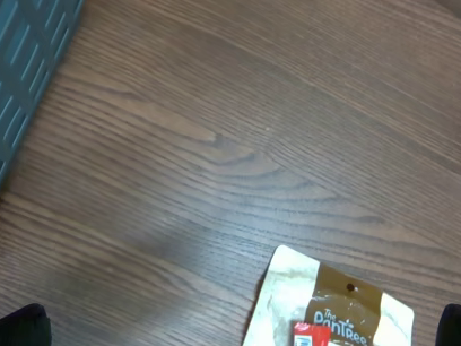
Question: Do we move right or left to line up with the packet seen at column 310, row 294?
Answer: right

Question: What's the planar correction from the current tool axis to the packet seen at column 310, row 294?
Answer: 0.065 m to the right / 0.149 m down

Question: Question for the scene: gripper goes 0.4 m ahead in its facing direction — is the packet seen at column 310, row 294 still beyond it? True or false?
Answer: false

